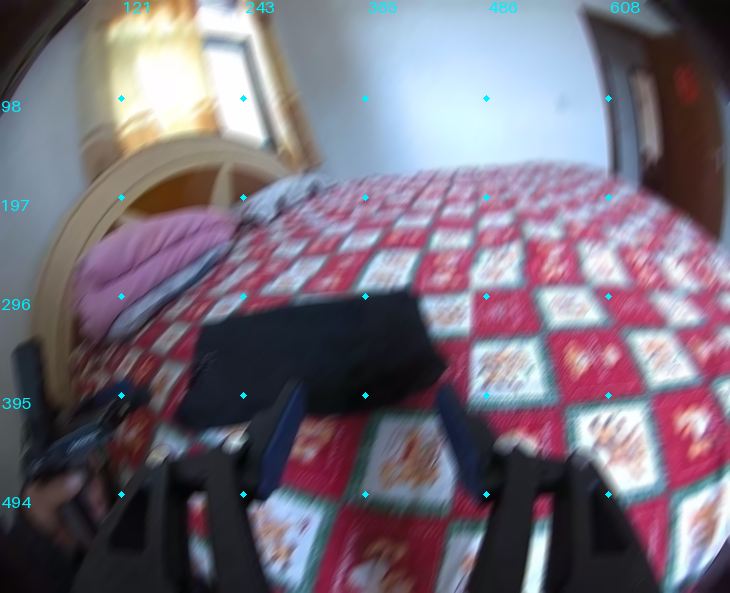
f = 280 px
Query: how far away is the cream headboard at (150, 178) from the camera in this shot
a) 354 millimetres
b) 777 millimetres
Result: b
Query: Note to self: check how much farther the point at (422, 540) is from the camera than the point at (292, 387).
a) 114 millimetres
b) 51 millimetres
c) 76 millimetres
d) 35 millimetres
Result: d
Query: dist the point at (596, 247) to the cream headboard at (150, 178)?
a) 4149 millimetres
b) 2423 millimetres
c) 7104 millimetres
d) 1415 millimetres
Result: d
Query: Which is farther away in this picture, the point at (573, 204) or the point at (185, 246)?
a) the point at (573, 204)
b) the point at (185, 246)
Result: b
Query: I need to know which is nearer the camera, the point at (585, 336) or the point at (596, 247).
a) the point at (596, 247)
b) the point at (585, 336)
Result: b
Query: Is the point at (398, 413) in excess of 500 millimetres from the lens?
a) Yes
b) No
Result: b
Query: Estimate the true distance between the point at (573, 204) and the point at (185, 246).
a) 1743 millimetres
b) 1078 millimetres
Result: b
